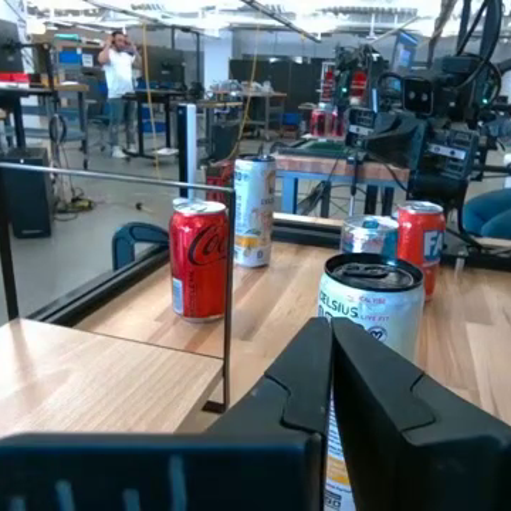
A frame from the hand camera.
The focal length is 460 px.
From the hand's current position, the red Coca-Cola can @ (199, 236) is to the left.
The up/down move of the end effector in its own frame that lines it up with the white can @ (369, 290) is 36 millimetres down.
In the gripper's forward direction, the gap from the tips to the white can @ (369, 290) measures 112 millimetres.
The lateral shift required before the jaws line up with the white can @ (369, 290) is 29 millimetres right.
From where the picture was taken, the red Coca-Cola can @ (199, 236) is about 467 millimetres away.
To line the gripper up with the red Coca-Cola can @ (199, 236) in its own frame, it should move 103 millimetres left and 82 millimetres down.
